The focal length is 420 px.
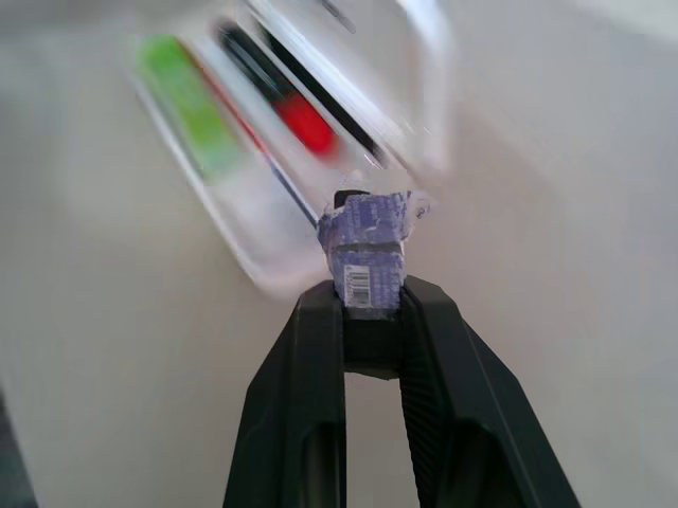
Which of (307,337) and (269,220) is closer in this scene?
(307,337)

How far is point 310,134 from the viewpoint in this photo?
230 mm

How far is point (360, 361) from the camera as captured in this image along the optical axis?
7.9 cm

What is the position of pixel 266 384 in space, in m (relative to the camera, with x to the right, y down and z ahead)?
(-0.011, 0.020, 0.065)

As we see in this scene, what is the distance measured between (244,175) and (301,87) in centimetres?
6.4

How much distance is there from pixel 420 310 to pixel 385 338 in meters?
0.010

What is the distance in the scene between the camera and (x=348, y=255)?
87mm

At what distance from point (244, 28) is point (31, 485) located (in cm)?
27.6

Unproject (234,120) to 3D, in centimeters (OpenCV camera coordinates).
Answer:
(-5.8, -7.9, 24.3)

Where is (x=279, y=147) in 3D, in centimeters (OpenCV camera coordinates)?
(-3.1, -6.0, 23.1)

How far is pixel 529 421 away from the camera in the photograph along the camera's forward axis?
0.060m

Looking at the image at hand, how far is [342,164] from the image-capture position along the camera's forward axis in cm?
22.1

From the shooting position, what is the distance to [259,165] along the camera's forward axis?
0.229 meters

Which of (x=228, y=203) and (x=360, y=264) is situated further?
(x=228, y=203)

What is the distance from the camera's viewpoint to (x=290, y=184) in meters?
0.221

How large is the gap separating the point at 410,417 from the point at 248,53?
0.256m

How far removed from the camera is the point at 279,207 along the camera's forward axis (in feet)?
0.711

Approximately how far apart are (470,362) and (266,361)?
0.107 ft

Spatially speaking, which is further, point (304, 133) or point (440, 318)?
point (304, 133)

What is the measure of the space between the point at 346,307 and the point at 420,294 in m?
0.015

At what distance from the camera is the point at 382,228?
0.089m
